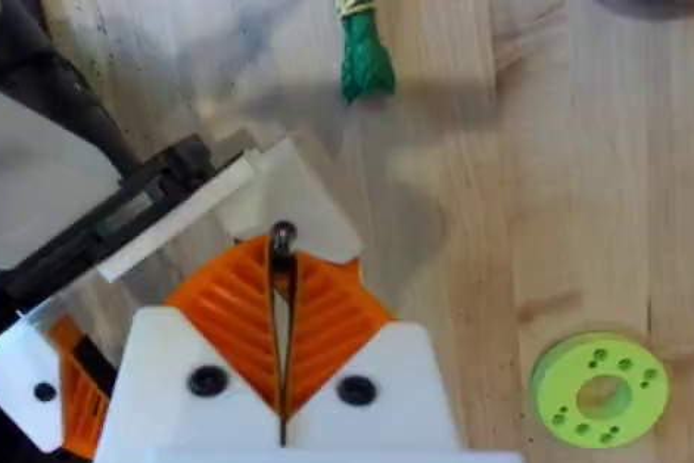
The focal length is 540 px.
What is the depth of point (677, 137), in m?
0.357
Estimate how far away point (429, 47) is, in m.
0.354
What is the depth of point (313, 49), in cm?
36.0
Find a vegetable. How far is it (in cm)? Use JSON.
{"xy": [364, 62], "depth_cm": 33.6}
